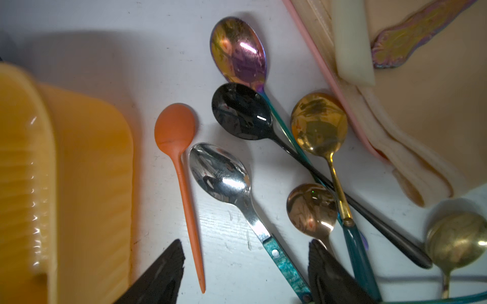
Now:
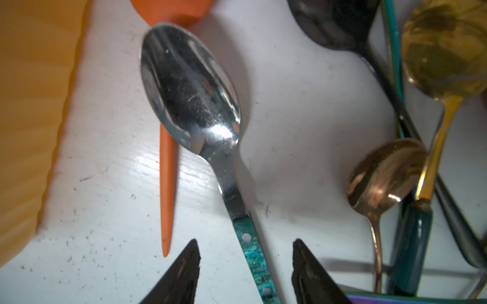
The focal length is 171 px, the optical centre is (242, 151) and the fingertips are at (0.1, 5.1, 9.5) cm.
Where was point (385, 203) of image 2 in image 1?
[320, 226]
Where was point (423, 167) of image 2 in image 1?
[336, 197]
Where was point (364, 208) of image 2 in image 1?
[308, 233]
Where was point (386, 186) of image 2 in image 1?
[311, 215]
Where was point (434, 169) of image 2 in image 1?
[343, 197]
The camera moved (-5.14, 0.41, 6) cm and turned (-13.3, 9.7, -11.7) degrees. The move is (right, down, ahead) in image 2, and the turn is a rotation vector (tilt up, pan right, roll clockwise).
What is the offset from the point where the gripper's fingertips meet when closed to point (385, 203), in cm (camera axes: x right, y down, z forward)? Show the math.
In image 1: (320, 226)
Lens distortion: small
Corrected for the turn = (320, 226) rotated by (13.3, -9.7, 11.7) degrees = (272, 189)
Shift in x = 272 - 385 = -113 px
Pixels from centre = 272 - 242 = 30 px
Depth = (focal length * move right - pixels from centre * move ahead) / shift = (171 * (-5.14) - 30 * 6) / (-113) = (-878.94 - 180) / (-113) = -1058.94 / (-113) = 9.4 cm
Right of the camera ~ 7.9 cm
Down from the camera ~ 2.7 cm
From the fingertips = (right, down, depth) - fingertips = (7.9, 2.7, 9.4) - (0.1, 5.1, 9.5) = (7.8, -2.4, -0.1) cm
Between the fingers? no
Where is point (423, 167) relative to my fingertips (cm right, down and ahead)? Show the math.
In image 1: (336, 197)
Lens distortion: small
Corrected for the turn = (336, 197) rotated by (13.3, -9.7, 11.7) degrees = (292, 168)
Shift in x = 292 - 423 = -131 px
Pixels from centre = 292 - 242 = 50 px
Depth = (focal length * move right - pixels from centre * move ahead) / shift = (171 * (-5.14) - 50 * 6) / (-131) = (-878.94 - 300) / (-131) = -1178.94 / (-131) = 9.0 cm
Right of the camera = (x - centre x) * depth / focal length = (423 - 242) * 9.0 / 171 = 9.5 cm
Down from the camera = (y - centre y) * depth / focal length = (167 - 151) * 9.0 / 171 = 0.8 cm
From the fingertips = (right, down, depth) - fingertips = (9.5, 0.8, 9.0) - (0.1, 5.1, 9.5) = (9.4, -4.3, -0.5) cm
Between the fingers? no
